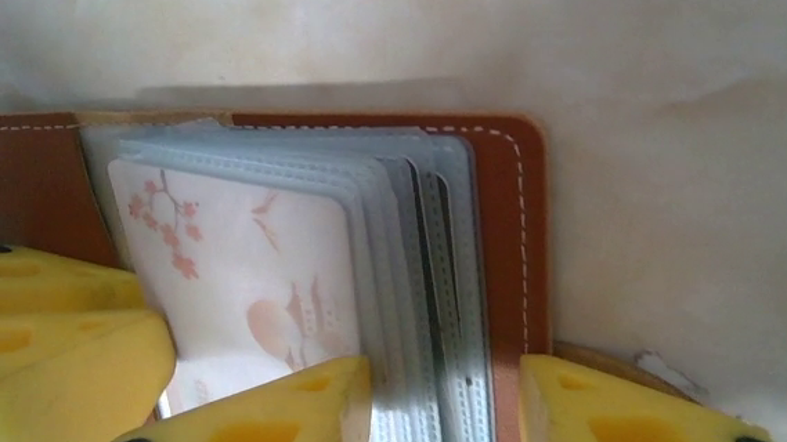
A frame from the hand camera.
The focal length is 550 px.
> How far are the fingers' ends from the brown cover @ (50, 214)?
roughly 10.4 centimeters
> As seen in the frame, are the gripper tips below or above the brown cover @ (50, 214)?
below
